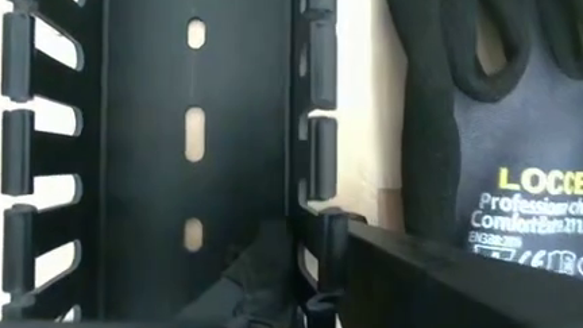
Does the extended centerline of the gripper come within 1 inch of the black glove at [508, 115]?
no

